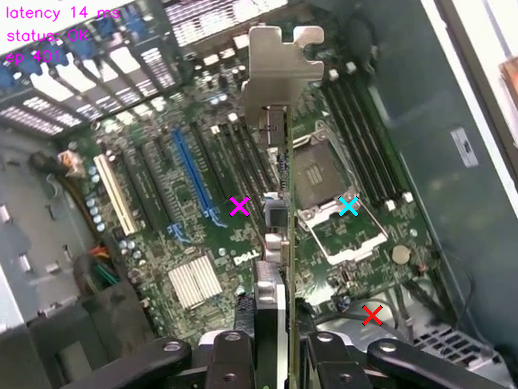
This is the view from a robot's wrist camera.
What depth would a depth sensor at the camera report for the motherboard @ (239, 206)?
37.7 cm.
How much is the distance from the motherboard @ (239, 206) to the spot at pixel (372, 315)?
18.6 cm.
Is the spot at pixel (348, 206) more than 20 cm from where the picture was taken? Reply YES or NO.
YES.
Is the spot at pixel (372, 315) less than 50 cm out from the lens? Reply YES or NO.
YES.
